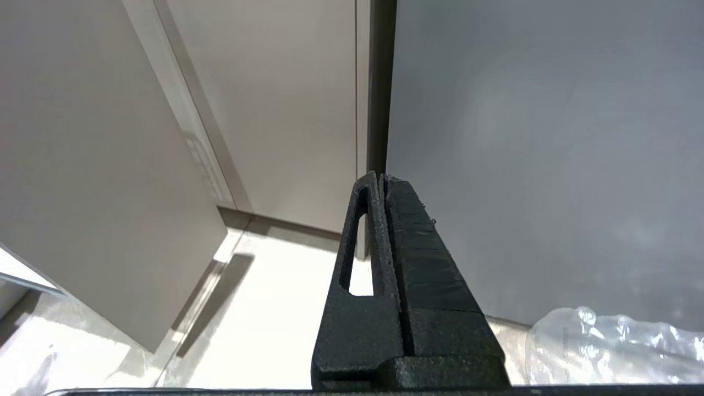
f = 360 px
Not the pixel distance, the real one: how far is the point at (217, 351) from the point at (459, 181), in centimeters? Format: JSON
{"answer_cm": 64.4}
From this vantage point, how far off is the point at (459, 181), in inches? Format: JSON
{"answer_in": 20.5}
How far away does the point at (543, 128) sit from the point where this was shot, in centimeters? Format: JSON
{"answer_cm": 42.1}
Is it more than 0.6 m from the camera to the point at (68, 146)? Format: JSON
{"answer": false}
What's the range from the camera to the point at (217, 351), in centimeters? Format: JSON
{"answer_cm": 78.5}
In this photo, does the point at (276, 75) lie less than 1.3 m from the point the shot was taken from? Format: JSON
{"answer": true}
